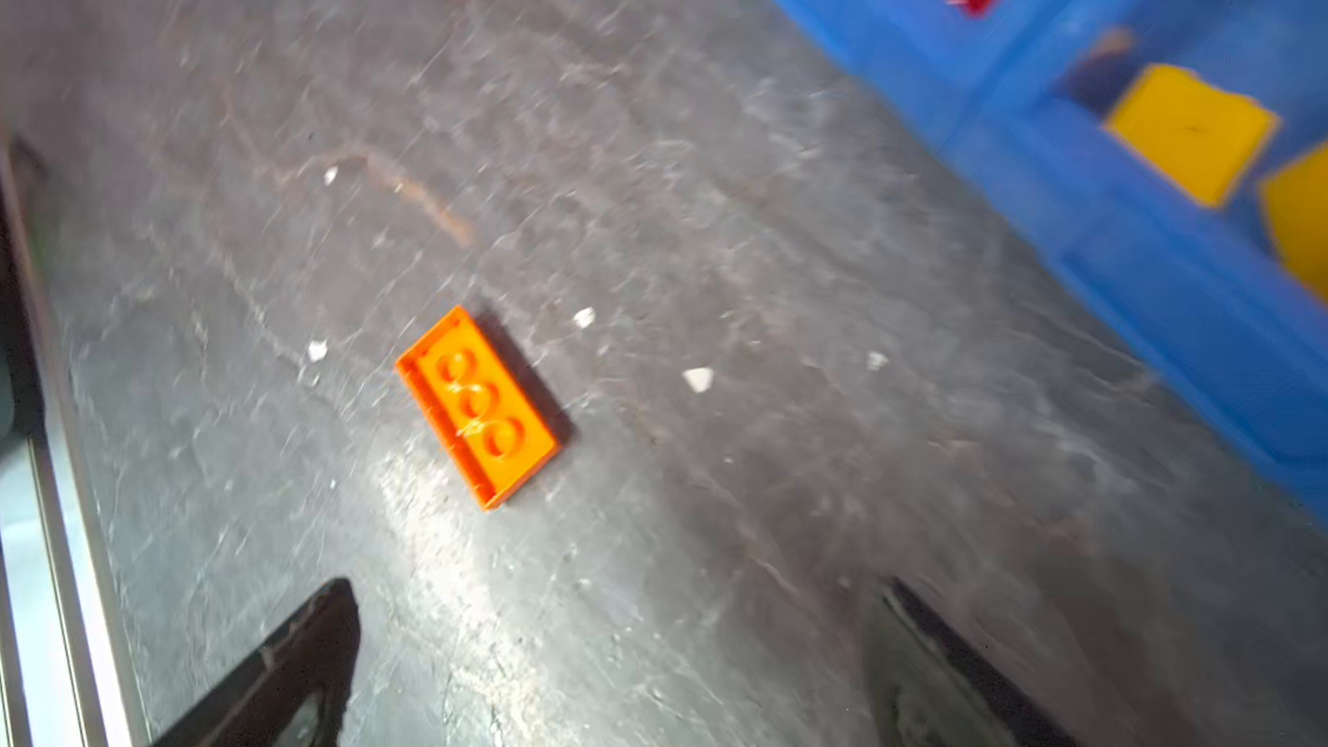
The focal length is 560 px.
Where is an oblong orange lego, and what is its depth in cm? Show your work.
Pixel: (500, 442)
Opposite edges: (424, 336), (524, 481)
Span in pixels = √((524 − 424)² + (481 − 336)²) = 176 px
Actual span ≈ 6.6 cm
Depth = focal length × actual span ÷ span in pixels = 560 × 6.6 ÷ 176 = 21.0 cm
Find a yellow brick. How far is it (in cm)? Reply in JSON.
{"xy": [1195, 129], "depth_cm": 15.7}
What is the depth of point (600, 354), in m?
0.212
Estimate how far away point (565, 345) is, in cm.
21.6
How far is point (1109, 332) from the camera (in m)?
0.178
